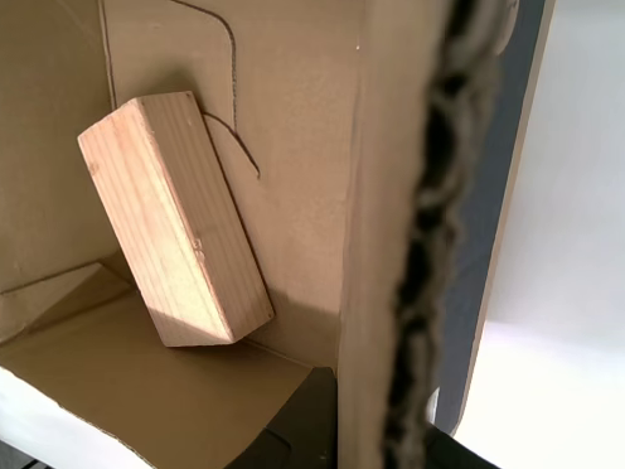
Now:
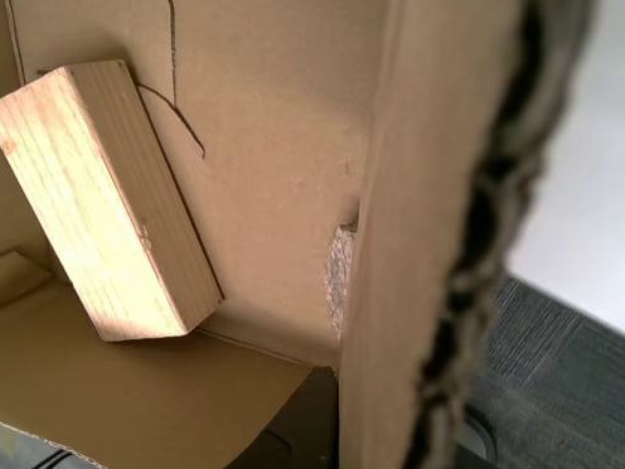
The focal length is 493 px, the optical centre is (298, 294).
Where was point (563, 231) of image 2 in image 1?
[542, 257]
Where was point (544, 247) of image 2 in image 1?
[527, 271]
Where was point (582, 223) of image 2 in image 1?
[558, 250]
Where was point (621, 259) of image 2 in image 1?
[594, 283]
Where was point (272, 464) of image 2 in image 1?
on the gripper
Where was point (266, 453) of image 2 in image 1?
on the gripper
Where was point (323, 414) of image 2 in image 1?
on the gripper
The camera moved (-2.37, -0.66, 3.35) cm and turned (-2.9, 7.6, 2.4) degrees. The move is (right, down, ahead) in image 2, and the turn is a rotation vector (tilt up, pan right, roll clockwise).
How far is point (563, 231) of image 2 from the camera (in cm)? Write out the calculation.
Match in image 1: (542, 257)
Lens distortion: small
With the camera's turn undone = (542, 257) rotated by (2.9, -7.6, -2.4) degrees = (464, 226)
Parallax in x = 464 − 563 = -99 px
Pixels from centre = 464 − 298 = 166 px
Depth = (focal length × move right − pixels from centre × move ahead) / parallax = (493 × (-2.37) − 166 × 3.35) / (-99) = (-1168.41 − 556.1) / (-99) = -1724.51 / (-99) = 17.4 cm
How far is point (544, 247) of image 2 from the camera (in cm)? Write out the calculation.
Match in image 1: (527, 271)
Lens distortion: small
With the camera's turn undone = (527, 271) rotated by (2.9, -7.6, -2.4) degrees = (451, 240)
Parallax in x = 451 − 544 = -93 px
Pixels from centre = 451 − 298 = 153 px
Depth = (focal length × move right − pixels from centre × move ahead) / parallax = (493 × (-2.37) − 153 × 3.35) / (-93) = (-1168.41 − 512.55) / (-93) = -1680.96 / (-93) = 18.1 cm
